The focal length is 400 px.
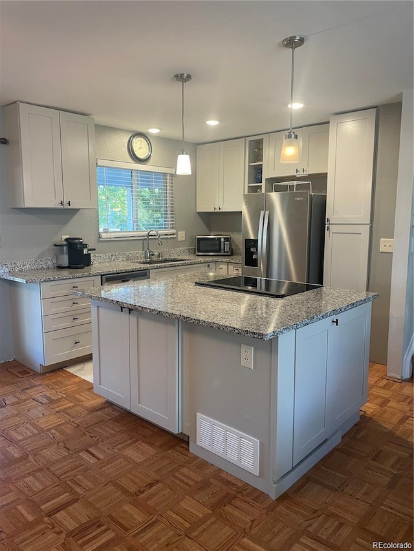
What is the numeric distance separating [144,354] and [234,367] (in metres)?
0.68

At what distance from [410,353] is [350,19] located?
3007mm

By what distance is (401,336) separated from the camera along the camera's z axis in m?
3.42

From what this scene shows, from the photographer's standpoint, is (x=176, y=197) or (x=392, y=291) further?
(x=176, y=197)

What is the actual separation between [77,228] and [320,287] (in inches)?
104

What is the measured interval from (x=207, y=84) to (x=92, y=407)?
2.53 m

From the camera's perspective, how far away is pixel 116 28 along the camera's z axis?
212 centimetres

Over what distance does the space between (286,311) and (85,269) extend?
8.03ft

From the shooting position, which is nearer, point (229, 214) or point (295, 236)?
point (295, 236)

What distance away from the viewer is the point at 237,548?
5.39ft

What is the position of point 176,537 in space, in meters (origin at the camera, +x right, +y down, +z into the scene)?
(-0.13, 1.12, 1.71)

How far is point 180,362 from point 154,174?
329 cm

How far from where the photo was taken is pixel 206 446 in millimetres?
2221

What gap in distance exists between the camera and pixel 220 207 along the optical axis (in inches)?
205

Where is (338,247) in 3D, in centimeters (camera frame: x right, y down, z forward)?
(129, -27, 392)

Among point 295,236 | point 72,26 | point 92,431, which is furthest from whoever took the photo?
point 295,236

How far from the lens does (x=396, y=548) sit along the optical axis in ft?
5.36

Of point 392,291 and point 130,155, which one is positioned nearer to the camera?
point 392,291

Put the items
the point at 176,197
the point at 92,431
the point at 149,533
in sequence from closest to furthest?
the point at 149,533 < the point at 92,431 < the point at 176,197

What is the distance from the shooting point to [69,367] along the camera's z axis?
3.71 meters

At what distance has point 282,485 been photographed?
6.45 feet

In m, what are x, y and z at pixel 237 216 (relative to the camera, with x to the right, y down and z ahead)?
(0.42, -0.81, 5.40)

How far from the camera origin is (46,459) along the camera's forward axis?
226cm
